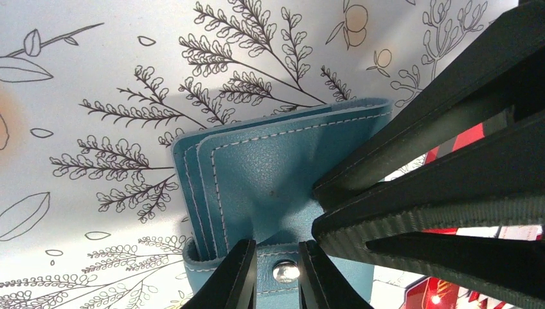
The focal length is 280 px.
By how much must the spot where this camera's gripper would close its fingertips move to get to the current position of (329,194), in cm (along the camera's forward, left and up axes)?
(0.0, -1.7, 2.1)

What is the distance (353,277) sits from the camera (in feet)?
0.414

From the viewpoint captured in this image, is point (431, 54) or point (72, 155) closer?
point (72, 155)

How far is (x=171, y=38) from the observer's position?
77mm

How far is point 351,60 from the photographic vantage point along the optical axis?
101 millimetres

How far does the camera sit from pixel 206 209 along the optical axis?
8.8cm

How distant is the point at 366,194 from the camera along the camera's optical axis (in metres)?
0.076

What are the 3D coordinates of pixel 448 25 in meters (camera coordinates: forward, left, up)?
(0.112, -0.071, 0.052)

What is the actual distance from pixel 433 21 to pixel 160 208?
125mm

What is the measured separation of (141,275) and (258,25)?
9.8 cm

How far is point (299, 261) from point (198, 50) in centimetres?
7.2

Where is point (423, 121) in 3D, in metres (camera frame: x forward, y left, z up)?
(0.076, -0.041, 0.009)

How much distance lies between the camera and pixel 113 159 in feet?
0.276

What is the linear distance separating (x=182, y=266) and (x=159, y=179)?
4.1cm

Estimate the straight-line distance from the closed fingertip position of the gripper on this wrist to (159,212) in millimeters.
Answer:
44

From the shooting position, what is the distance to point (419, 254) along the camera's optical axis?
0.264ft

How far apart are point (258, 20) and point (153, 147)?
0.167 ft

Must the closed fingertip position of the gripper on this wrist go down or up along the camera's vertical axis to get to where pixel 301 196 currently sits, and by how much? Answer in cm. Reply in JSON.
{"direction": "up", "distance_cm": 2.0}

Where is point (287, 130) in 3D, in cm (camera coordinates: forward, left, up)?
(8.6, -0.4, 0.7)

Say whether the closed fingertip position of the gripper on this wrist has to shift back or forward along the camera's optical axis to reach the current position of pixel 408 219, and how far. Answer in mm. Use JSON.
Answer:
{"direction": "back", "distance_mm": 30}

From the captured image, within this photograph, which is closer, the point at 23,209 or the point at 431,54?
the point at 23,209

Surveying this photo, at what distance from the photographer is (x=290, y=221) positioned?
9.9 cm

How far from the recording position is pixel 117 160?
85 mm

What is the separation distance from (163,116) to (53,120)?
28 millimetres
